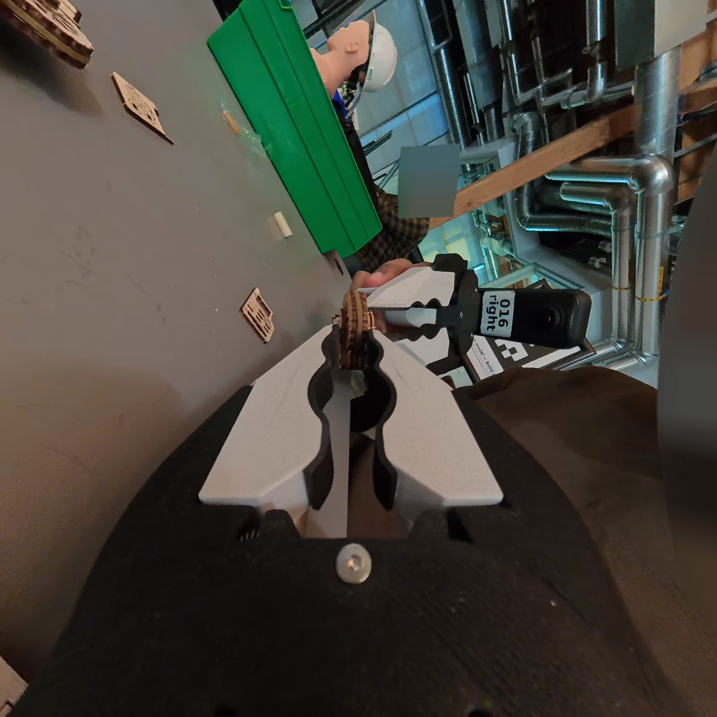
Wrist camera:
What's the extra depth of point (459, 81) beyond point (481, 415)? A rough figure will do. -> 457 centimetres
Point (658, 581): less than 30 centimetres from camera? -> yes
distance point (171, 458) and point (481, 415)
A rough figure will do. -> 8 centimetres
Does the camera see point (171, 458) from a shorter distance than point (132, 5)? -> yes
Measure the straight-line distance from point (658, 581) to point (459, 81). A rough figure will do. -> 644 centimetres
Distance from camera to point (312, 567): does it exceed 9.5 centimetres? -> no
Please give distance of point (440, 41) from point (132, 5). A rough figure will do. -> 640 centimetres
